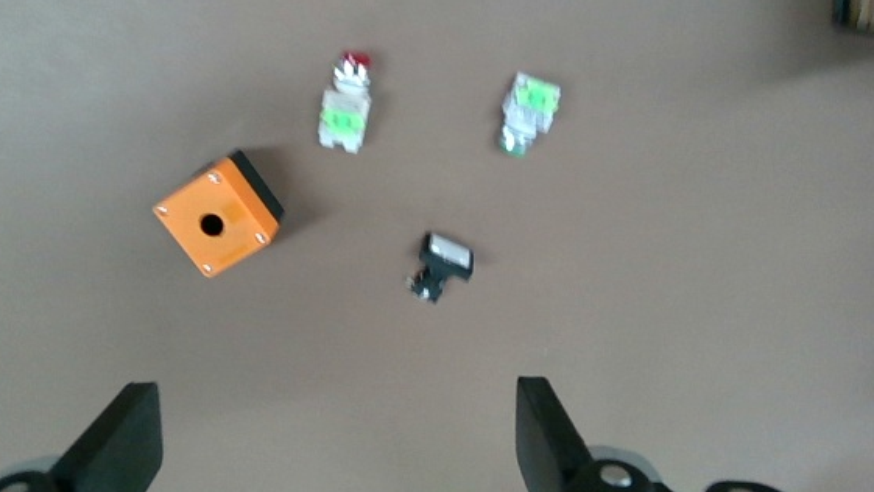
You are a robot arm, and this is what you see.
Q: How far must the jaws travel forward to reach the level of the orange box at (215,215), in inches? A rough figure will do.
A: 14in
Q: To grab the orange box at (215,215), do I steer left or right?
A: left
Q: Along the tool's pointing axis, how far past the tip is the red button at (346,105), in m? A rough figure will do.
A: 0.35m
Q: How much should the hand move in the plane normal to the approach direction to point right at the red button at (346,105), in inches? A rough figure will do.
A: left 1in; up 3in
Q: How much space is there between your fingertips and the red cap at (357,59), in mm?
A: 375mm
